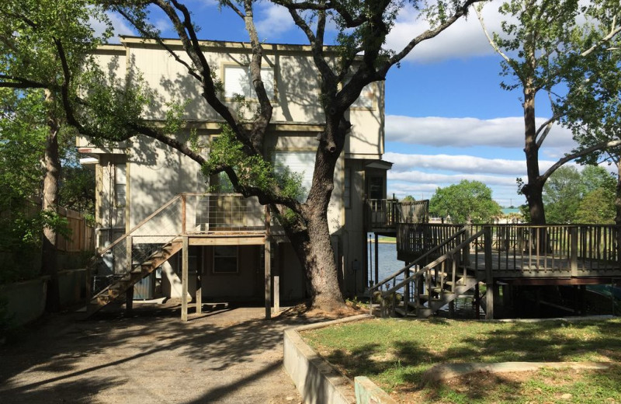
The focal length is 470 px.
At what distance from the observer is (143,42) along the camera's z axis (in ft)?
48.5

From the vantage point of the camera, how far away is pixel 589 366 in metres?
4.81

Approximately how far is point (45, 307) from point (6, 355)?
16.3 ft

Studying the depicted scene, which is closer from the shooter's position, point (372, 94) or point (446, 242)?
point (446, 242)

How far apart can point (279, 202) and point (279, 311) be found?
3419 mm

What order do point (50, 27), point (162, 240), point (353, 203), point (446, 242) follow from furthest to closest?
point (353, 203), point (162, 240), point (446, 242), point (50, 27)

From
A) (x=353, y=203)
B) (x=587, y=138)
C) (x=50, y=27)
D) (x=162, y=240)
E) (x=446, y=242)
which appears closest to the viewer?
(x=50, y=27)

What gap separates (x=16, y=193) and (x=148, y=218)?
3.18 m

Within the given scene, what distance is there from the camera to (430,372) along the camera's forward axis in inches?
190

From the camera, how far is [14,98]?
16.8m

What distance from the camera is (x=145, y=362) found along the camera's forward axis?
873cm

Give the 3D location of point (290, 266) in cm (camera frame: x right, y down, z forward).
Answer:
(-70, 225, 1638)

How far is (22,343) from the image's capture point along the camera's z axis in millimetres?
10188

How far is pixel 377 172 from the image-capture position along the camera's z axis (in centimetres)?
2069

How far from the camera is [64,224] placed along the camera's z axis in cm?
1230

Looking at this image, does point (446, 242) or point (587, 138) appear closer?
point (446, 242)

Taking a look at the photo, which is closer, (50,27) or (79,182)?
(50,27)

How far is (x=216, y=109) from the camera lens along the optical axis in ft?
41.2

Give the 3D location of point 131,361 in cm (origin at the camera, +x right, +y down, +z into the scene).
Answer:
(-338, 301, 878)

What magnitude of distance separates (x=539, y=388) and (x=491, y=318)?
7.22 m

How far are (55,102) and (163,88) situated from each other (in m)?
3.58

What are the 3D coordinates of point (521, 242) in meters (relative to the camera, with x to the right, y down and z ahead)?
(5.74, 1.09, 12.68)

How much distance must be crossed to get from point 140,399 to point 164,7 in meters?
9.94
